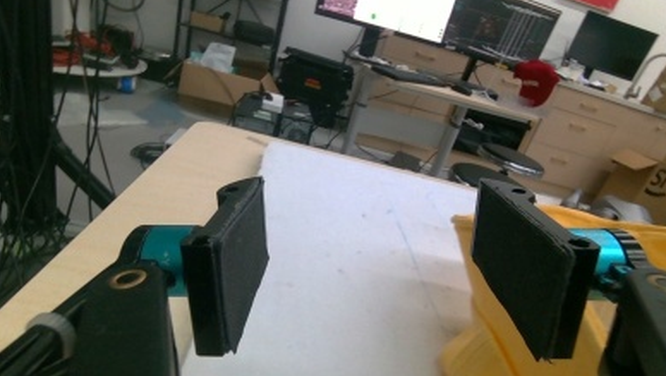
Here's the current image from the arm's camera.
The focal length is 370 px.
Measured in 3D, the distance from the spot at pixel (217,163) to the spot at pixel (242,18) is 2.89m.
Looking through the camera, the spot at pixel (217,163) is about 0.38m away.
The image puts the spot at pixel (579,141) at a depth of 2.80m.
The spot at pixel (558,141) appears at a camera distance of 2.79m.
